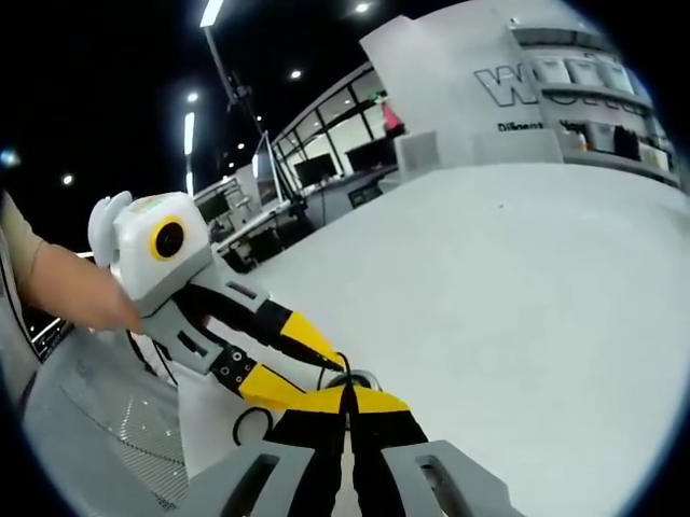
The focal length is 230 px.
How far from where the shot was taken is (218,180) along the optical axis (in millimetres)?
3964

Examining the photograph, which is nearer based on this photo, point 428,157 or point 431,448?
point 431,448

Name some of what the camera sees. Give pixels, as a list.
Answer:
- rubber ring [347, 368]

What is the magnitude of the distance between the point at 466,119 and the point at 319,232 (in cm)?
202.3

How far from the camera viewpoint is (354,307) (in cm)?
26.0

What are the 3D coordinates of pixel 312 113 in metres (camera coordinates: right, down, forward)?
(-0.616, -2.832, 3.239)

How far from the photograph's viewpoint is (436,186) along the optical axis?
0.654 metres

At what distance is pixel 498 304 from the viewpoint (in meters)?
0.173

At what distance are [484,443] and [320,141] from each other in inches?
168.39

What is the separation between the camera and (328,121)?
320.0 centimetres

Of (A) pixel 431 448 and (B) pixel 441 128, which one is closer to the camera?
(A) pixel 431 448

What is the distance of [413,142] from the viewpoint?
4.689 ft

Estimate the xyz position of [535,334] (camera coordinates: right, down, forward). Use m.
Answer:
(0.146, 0.046, 0.128)

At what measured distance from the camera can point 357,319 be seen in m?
0.238

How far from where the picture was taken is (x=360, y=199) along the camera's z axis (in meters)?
1.927

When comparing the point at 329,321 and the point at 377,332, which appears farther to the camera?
the point at 329,321

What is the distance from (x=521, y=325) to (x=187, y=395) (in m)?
0.371

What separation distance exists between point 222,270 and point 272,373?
9.0cm
